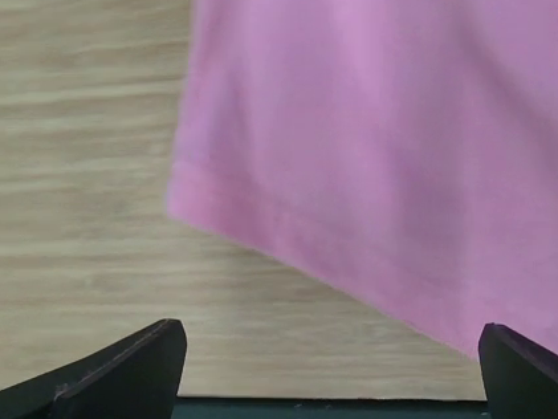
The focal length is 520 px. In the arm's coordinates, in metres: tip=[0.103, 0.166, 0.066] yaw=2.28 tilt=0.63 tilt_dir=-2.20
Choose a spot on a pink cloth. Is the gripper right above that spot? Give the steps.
Pink cloth: at (467, 141)
Where the gripper would land: (356, 284)
Error right in the picture: about 0.039 m
Error up in the picture: about 0.055 m
Picture right, in the arm's axes = (cos(yaw), sin(yaw)) = (cos(2.28), sin(2.28)) = (-0.651, 0.759)
Picture up, in the arm's axes = (-sin(yaw), cos(yaw)) = (-0.759, -0.651)
Move = error right * picture right + error up * picture up = 0.039 * (-0.651, 0.759) + 0.055 * (-0.759, -0.651) = (-0.067, -0.006) m
Target = tip + move = (0.103, 0.166) + (-0.067, -0.006) = (0.036, 0.160) m
Distance to move = sqrt((-0.067)^2 + (-0.006)^2) = 0.067 m
Lined up (within 0.02 m)? 0.067 >= 0.02, so no
